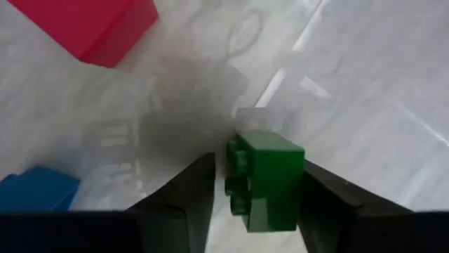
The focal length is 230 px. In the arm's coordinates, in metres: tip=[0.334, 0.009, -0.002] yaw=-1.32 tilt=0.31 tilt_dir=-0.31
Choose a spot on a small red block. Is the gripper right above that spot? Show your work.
Small red block: at (97, 27)
Spot straight below the gripper: (246, 165)
Error right in the picture ~ -0.053 m
Error up in the picture ~ 0.051 m
Picture right, in the arm's axes = (cos(yaw), sin(yaw)) = (cos(-1.32), sin(-1.32)) = (0.248, -0.969)
Picture up, in the arm's axes = (-sin(yaw), cos(yaw)) = (0.969, 0.248)
Move = error right * picture right + error up * picture up = -0.053 * (0.248, -0.969) + 0.051 * (0.969, 0.248) = (0.036, 0.064) m
New position = tip + move = (0.334, 0.009) + (0.036, 0.064) = (0.370, 0.073) m
Distance to move = sqrt(0.036**2 + 0.064**2) = 0.073 m
Lined up (within 0.02 m)? 0.073 >= 0.02, so no
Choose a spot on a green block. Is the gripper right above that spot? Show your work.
Green block: at (265, 158)
Spot straight below the gripper: (246, 165)
Error right in the picture ~ -0.001 m
Error up in the picture ~ 0.011 m
Picture right, in the arm's axes = (cos(yaw), sin(yaw)) = (cos(-1.32), sin(-1.32)) = (0.248, -0.969)
Picture up, in the arm's axes = (-sin(yaw), cos(yaw)) = (0.969, 0.248)
Move = error right * picture right + error up * picture up = -0.001 * (0.248, -0.969) + 0.011 * (0.969, 0.248) = (0.010, 0.004) m
New position = tip + move = (0.334, 0.009) + (0.010, 0.004) = (0.344, 0.013) m
Distance to move = sqrt(0.010**2 + 0.004**2) = 0.011 m
Lined up (within 0.02 m)? 0.011 < 0.02, so yes
